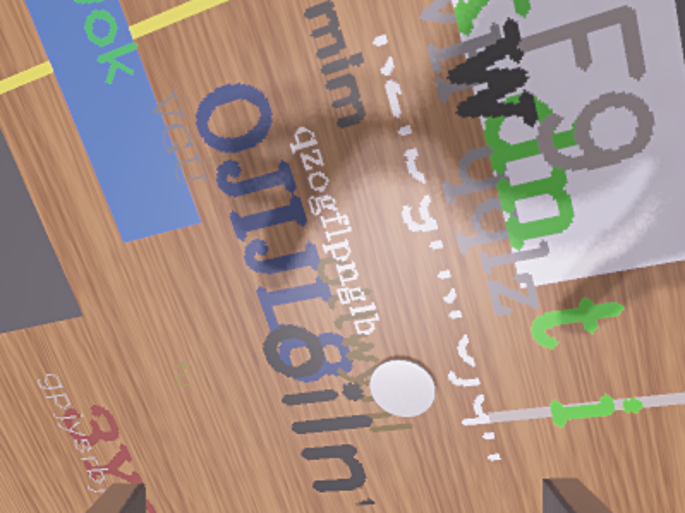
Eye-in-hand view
Range to the spot at pixel (426,316)? -> About 17.5 centimetres
Need depth of the coin at (402,386) from the camera. -> About 18.4 centimetres
distance from the spot at pixel (426,316) to the coin at (402,386)? -> About 2.6 centimetres
Out of the spot at pixel (256,307) and the spot at pixel (572,283), which is closer in? -> The spot at pixel (572,283)
Looking at this photo, what's the depth of the spot at pixel (224,112)? -> About 16.6 centimetres
At what distance from the camera does the spot at pixel (390,198) appear? -> About 16.4 centimetres
For this image, determine the depth of the spot at pixel (0,244). -> About 20.3 centimetres
Let me know the depth of the spot at pixel (303,340). -> About 18.9 centimetres
